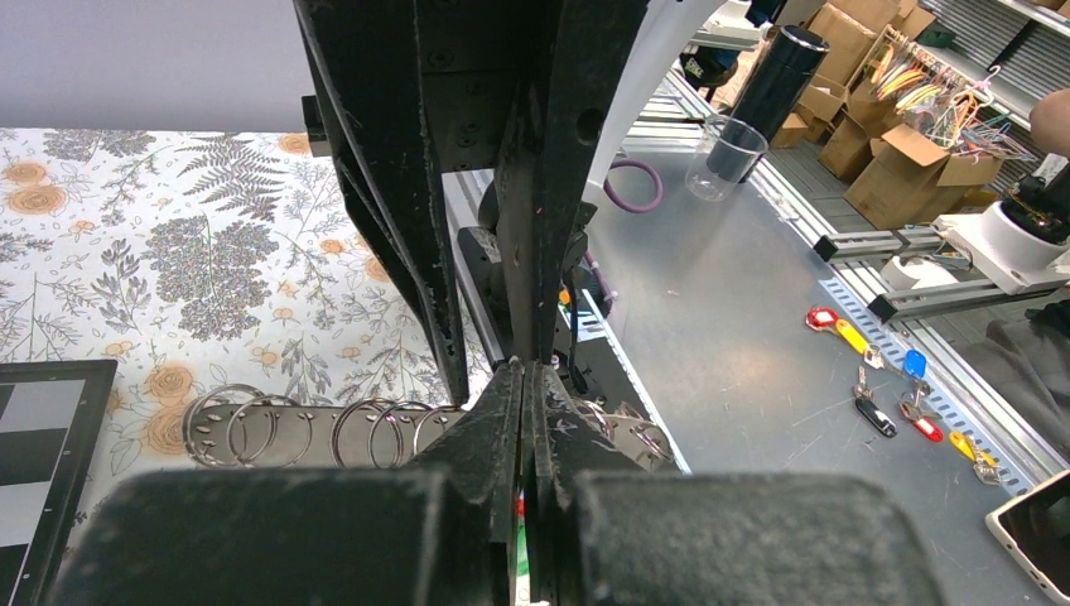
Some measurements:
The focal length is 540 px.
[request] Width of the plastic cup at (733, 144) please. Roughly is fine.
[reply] 8 centimetres
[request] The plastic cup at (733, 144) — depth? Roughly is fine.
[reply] 74 centimetres
